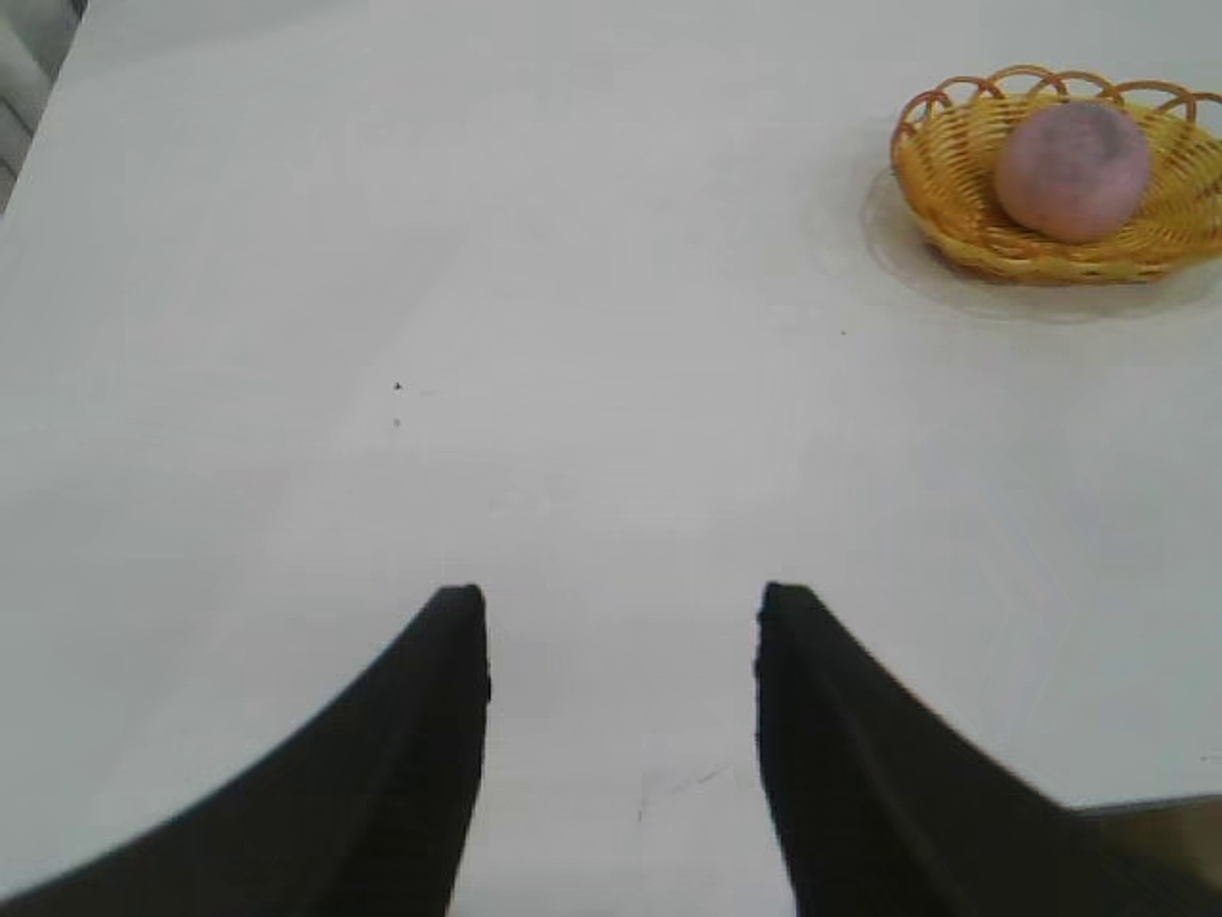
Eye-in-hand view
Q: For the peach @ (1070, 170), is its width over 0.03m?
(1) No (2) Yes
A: (2) Yes
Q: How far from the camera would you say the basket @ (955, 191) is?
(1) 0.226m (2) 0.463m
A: (2) 0.463m
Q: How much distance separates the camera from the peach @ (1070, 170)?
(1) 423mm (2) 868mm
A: (1) 423mm
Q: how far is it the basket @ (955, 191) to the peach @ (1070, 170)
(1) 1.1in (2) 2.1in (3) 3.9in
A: (2) 2.1in
